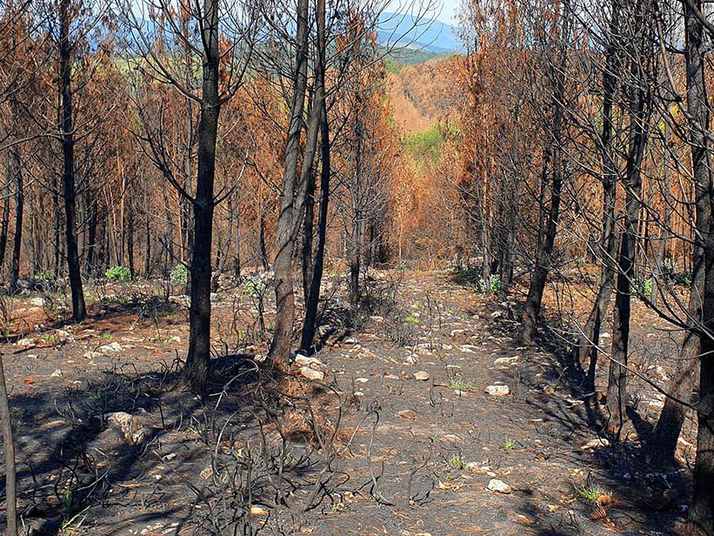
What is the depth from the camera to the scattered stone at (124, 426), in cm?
612.1
